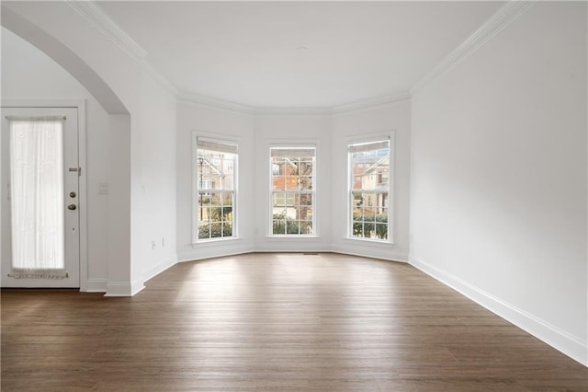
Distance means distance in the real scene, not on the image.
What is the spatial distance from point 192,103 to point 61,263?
10.2ft

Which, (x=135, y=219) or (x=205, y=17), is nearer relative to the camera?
(x=205, y=17)

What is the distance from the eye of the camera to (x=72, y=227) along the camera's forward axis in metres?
4.04

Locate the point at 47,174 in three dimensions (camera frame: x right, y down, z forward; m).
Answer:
(-2.88, -0.25, 4.03)

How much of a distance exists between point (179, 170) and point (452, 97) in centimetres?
420

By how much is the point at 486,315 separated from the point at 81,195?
4551mm

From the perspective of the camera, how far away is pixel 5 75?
396 centimetres

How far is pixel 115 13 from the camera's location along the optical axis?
3203mm

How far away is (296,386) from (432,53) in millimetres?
3837

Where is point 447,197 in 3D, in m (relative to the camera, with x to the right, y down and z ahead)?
(1.94, 0.02, 4.34)

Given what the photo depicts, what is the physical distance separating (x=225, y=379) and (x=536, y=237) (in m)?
2.64

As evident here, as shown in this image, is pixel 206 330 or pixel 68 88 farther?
pixel 68 88

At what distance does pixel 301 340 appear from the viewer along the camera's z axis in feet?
8.95

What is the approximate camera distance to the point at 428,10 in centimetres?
310

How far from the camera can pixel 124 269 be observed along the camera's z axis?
12.9 feet

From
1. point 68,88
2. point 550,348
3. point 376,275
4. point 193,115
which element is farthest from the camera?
point 193,115

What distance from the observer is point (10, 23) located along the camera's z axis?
2541 mm

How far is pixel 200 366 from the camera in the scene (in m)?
2.35

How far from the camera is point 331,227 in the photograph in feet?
22.0

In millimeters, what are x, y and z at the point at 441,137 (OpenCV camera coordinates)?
(1947, -770, 4547)

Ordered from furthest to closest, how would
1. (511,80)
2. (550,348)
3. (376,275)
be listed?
(376,275), (511,80), (550,348)

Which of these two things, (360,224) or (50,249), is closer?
(50,249)

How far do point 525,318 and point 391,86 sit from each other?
3712 millimetres
